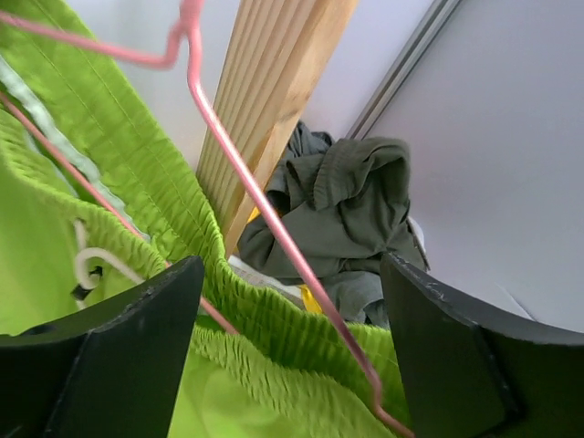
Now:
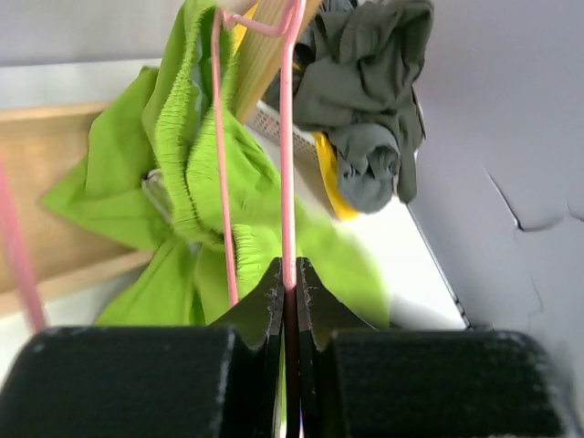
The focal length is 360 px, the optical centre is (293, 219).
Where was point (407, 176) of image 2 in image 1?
hidden
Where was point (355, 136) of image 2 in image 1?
[345, 289]
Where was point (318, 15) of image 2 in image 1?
[289, 162]
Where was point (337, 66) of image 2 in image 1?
[314, 213]
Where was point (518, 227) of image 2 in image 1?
hidden
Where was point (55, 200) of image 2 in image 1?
out of view
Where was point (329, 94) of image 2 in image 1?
[309, 246]
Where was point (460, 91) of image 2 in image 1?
[459, 210]
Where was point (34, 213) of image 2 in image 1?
out of view
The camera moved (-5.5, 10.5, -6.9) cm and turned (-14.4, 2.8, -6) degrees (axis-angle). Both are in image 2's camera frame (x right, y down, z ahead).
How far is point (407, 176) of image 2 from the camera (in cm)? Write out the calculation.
In image 1: hidden, so can't triangulate
Estimated depth ≈ 61.2 cm
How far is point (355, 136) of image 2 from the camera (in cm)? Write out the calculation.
In image 1: (345, 289)
Lens distortion: small
With the camera's turn undone = (345, 289) rotated by (14.4, -2.8, 6) degrees = (324, 202)
Parallax in y = 202 - 136 = 66 px
Pixels from centre = 202 - 219 = -17 px
Depth = (focal length × move down - pixels from centre × move ahead) / parallax = (360 × 10.5 - (-17) × (-6.9)) / 66 = (3780 - 117.3) / 66 = 3662.7 / 66 = 55.5 cm
